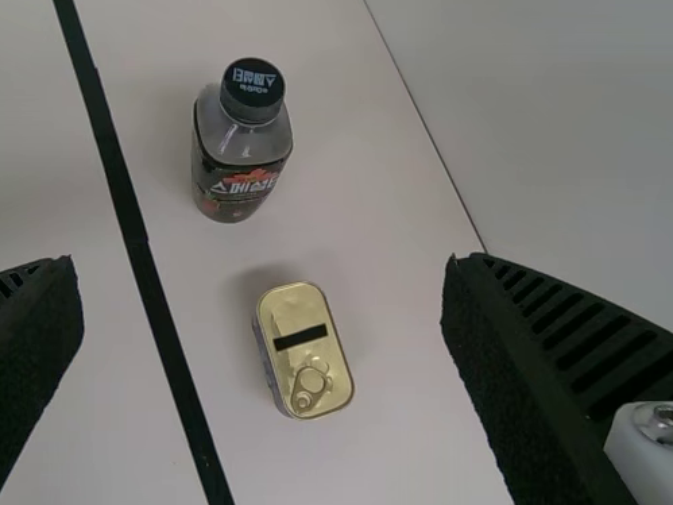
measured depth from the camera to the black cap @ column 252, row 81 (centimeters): 33.0
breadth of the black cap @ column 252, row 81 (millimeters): 39
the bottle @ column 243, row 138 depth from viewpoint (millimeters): 350
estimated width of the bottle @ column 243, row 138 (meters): 0.068
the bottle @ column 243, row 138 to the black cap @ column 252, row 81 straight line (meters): 0.038
